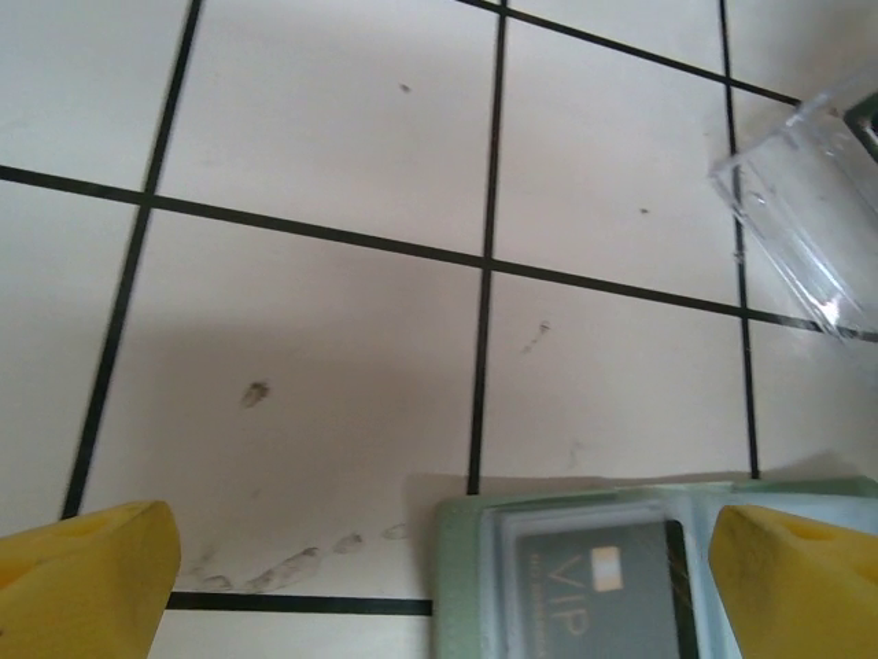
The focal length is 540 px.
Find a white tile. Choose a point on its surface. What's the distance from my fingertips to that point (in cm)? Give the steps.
Where the fingertips would meet: at (444, 530), depth ≈ 9.4 cm
White tile: at (336, 113), depth ≈ 16.9 cm
Forward = object depth - fingertip depth = 16.9 - 9.4 = 7.5 cm
Right of the fingertips ≈ -3.3 cm
Down from the fingertips ≈ -10.3 cm
Total distance = √(forward² + right² + down²) = √(7.5² + (-3.3)² + (-10.3)²) = 13.2 cm
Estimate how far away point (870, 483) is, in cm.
19.1
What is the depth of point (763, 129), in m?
0.220
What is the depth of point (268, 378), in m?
0.146
